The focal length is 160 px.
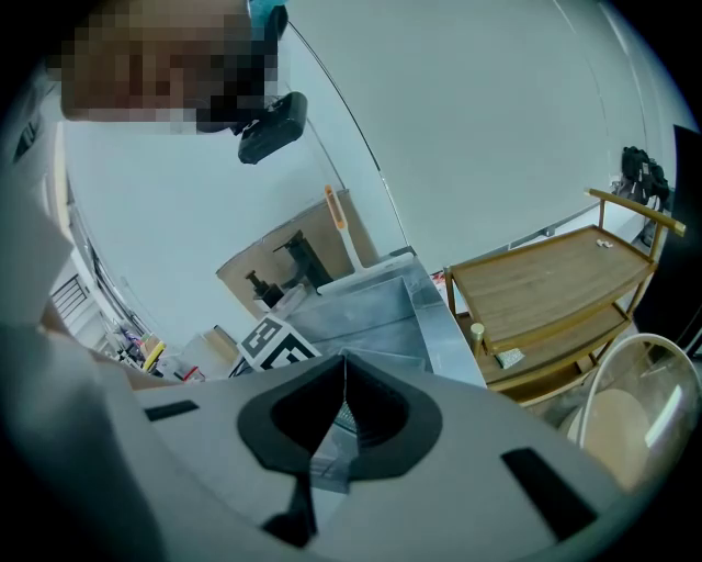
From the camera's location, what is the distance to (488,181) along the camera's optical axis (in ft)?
1.662

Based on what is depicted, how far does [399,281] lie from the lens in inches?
13.67

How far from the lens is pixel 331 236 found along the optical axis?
1.458 ft

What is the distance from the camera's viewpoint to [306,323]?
1.443 feet

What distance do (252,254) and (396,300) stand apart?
0.470m

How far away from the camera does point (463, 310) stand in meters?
0.563

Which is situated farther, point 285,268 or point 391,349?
point 285,268

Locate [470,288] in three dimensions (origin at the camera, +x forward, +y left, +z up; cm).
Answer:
(38.1, -31.4, -3.1)

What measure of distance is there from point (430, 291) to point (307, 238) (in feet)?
1.138

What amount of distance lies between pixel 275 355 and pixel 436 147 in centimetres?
74.5

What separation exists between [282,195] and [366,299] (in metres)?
0.365

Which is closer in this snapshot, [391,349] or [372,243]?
[391,349]

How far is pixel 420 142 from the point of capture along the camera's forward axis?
0.465m

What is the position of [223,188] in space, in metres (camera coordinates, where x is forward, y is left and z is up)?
(0.406, 0.400, 0.276)

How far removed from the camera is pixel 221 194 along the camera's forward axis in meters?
0.416

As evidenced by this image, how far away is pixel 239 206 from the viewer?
43.8 centimetres

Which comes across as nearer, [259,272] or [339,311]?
[339,311]
